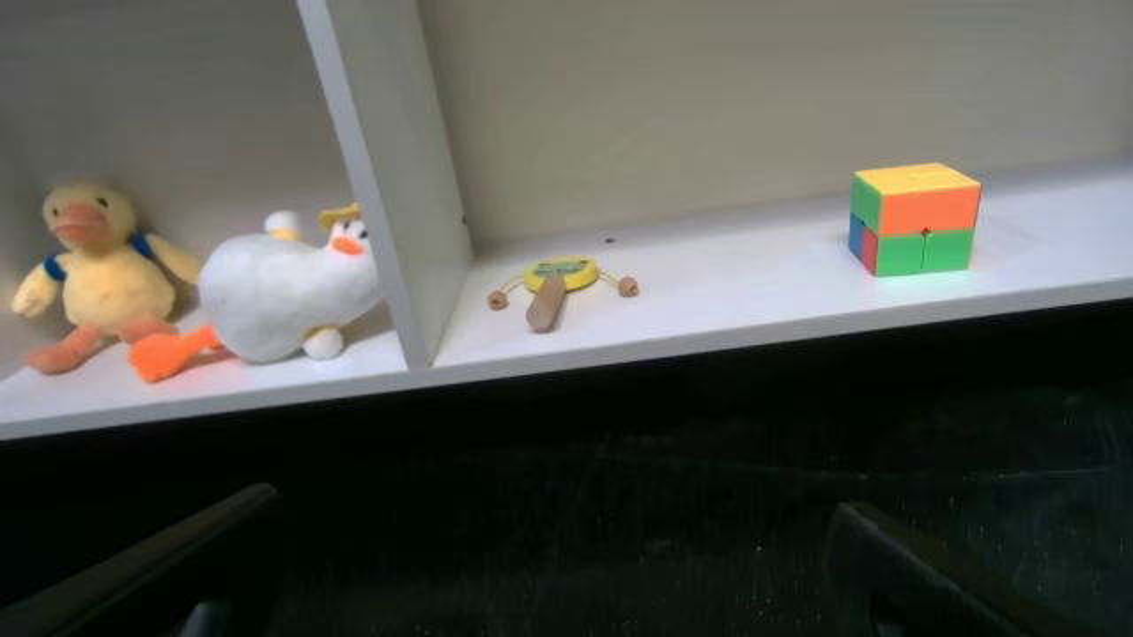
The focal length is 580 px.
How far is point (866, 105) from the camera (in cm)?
46.2
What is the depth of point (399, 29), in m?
0.36
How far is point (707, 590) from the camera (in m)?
0.28
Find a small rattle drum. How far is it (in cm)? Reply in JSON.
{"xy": [558, 289], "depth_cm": 37.8}
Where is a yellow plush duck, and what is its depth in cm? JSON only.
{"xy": [89, 266], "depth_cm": 40.3}
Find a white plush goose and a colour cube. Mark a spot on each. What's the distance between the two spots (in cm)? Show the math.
White plush goose: pixel (275, 303), depth: about 33.2 cm
Colour cube: pixel (914, 216), depth: about 32.4 cm
Difference across the image: about 36.6 cm
Depth difference = 33.2 - 32.4 = 0.8 cm
Straight-line distance = sqrt(difference across the image^2 + depth difference^2) = sqrt(36.6^2 + 0.8^2) = 36.6 cm
